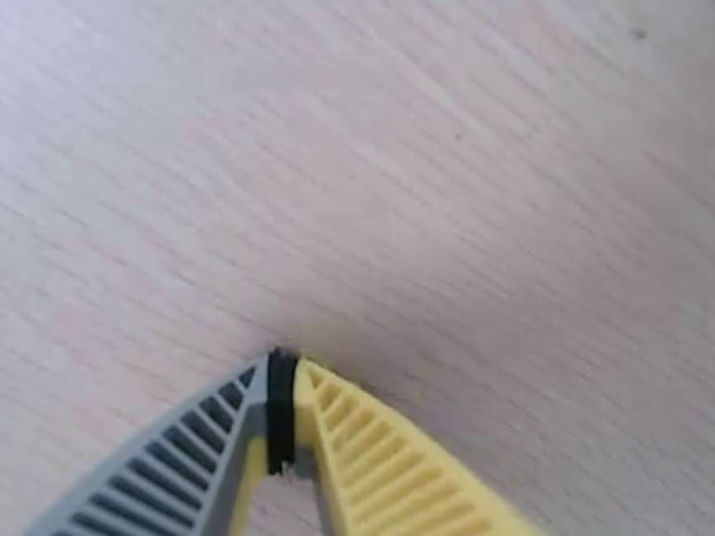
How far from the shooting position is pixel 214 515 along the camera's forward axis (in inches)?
3.61

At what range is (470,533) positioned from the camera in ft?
0.289

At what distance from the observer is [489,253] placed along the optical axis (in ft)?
0.357

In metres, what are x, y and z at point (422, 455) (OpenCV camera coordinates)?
(0.009, 0.025, 0.099)

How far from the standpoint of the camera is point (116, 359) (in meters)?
0.113

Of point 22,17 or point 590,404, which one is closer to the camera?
point 22,17

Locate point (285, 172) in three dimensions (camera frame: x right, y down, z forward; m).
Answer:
(-0.010, -0.013, 0.102)

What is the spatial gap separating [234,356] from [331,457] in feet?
0.079

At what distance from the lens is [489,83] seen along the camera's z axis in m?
0.099

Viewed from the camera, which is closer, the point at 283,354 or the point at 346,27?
the point at 346,27

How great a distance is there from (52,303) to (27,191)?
0.017 m

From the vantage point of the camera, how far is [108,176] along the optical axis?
101 millimetres

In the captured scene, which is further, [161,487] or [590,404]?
[590,404]

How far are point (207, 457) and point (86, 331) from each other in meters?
0.028

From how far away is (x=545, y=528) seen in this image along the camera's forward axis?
13.1 cm

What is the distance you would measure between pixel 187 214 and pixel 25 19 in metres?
0.032

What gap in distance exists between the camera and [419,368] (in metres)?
0.116

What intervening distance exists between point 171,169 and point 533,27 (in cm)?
5.1

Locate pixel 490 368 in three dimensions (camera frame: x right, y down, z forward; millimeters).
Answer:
(20, 15, 117)

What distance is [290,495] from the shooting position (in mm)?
125
